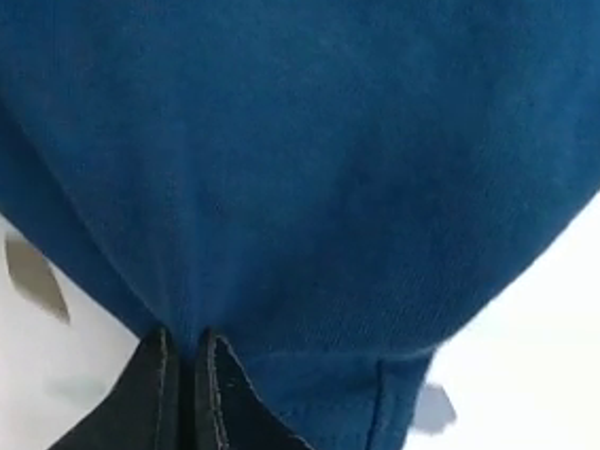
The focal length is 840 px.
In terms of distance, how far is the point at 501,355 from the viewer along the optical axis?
6.66 inches

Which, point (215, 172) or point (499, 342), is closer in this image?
point (215, 172)

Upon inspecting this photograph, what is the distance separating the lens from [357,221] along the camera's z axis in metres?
0.149

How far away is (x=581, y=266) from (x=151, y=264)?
0.084 metres

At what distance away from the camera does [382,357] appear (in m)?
0.157

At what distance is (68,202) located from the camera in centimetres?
13.9

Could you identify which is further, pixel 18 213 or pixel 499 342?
pixel 499 342

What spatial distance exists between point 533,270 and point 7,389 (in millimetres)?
102

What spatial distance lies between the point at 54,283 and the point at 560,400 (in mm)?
104

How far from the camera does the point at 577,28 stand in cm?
14.4

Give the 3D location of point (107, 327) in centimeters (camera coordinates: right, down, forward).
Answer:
(-3.5, 1.9, 15.0)

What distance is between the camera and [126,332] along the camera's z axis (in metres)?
0.151

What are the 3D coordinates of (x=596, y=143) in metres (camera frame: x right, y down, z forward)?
(0.050, -0.014, 0.148)

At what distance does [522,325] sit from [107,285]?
0.267ft

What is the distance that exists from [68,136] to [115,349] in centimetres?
4.2

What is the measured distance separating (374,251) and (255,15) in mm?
45

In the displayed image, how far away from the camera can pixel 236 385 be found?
0.115 meters

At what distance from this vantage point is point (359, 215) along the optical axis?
0.488ft

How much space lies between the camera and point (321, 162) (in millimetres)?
146

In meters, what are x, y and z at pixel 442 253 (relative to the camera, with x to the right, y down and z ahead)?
(0.024, 0.005, 0.151)

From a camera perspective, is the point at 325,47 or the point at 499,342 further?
the point at 499,342
